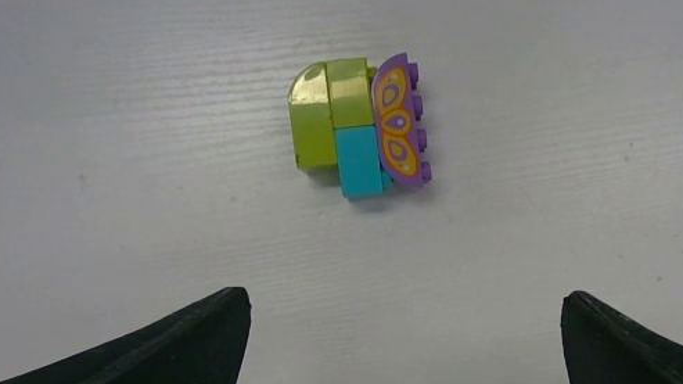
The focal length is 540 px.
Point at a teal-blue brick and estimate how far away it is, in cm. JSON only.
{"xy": [363, 179], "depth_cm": 25.0}
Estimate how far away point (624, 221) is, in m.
0.291
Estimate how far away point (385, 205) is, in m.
0.282
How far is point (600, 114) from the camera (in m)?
0.288
